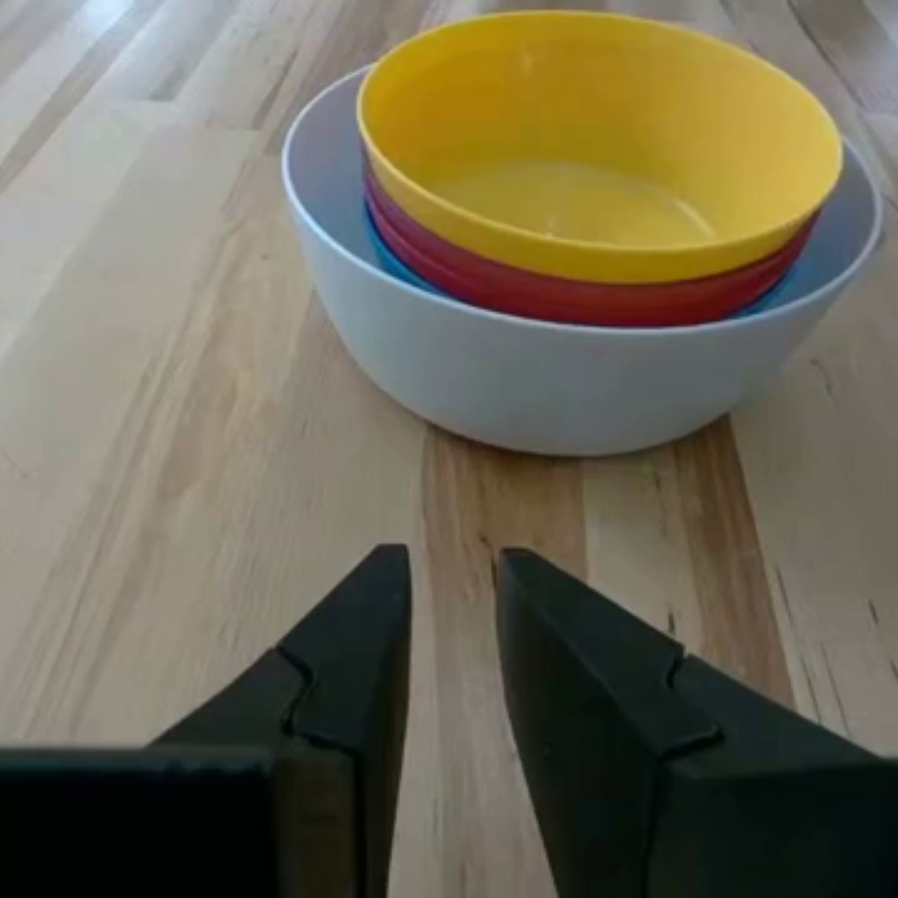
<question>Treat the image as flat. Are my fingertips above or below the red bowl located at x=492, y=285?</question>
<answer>below</answer>
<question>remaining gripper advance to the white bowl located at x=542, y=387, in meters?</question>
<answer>0.087 m</answer>
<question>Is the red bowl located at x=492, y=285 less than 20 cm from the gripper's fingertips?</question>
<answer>yes</answer>
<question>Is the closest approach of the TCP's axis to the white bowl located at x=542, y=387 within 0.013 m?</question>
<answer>no</answer>
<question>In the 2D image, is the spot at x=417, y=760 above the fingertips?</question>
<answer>no</answer>
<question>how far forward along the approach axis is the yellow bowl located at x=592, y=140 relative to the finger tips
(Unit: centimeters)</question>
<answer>17.8 cm</answer>
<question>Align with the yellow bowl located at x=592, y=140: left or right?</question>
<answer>right</answer>
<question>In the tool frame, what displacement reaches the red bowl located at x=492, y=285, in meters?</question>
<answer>right by 0.013 m, up by 0.030 m and forward by 0.086 m</answer>
